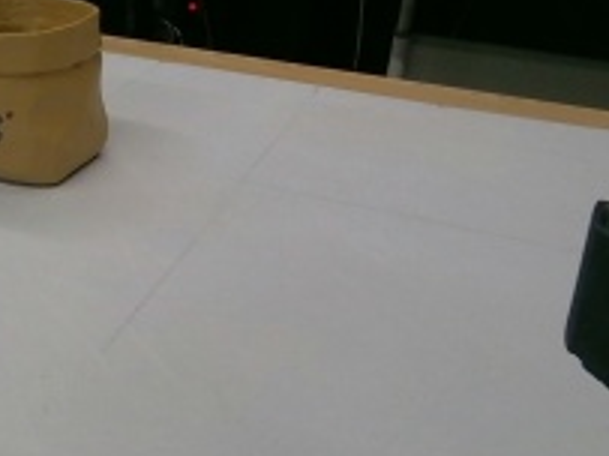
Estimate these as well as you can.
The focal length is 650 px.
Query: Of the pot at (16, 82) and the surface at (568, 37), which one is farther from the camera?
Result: The surface at (568, 37).
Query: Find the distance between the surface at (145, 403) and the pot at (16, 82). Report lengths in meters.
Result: 0.16 m.
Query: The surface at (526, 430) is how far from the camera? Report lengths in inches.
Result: 8 in.
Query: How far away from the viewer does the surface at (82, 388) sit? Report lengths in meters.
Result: 0.20 m.
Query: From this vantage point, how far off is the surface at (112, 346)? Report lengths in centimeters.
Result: 22 cm.
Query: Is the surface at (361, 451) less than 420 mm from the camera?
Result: Yes.
